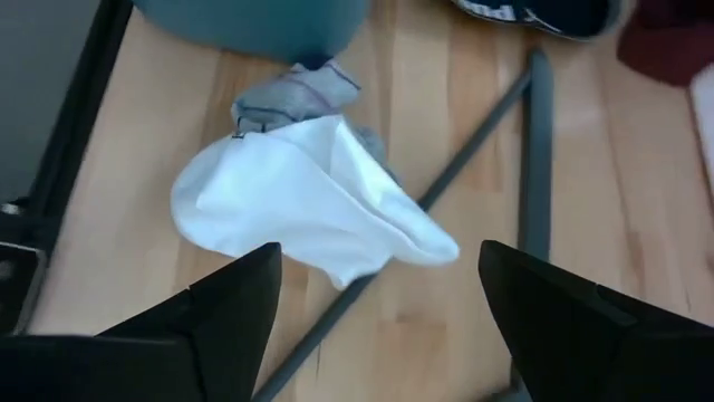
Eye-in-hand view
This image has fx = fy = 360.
Tell me the actual length of the white cloth at pixel (288,185).
a) 12.5 centimetres b) 25.5 centimetres c) 52.3 centimetres d) 6.1 centimetres
a
Give me the width of the white cloth at pixel (288,185), please.
a) 8.1 centimetres b) 16.2 centimetres c) 4.1 centimetres
a
How far is the white cloth at pixel (288,185) located from the teal fabric at pixel (296,31)?
a) 9.7 centimetres b) 17.9 centimetres
a
